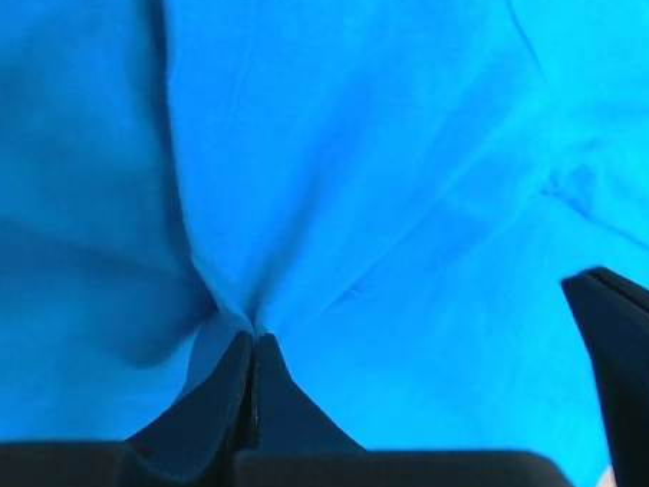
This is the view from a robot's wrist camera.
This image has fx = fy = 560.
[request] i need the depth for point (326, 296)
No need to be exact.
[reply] It's roughly 21 cm from the lens.
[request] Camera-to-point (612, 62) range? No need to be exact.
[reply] 27 cm.
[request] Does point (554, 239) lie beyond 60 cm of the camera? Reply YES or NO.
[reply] NO
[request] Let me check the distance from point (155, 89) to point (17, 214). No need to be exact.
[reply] I get 5 cm.
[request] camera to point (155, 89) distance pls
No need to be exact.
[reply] It's roughly 15 cm from the lens.
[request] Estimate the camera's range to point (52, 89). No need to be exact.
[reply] Roughly 13 cm from the viewpoint.
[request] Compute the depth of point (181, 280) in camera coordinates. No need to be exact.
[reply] It's roughly 17 cm from the lens.
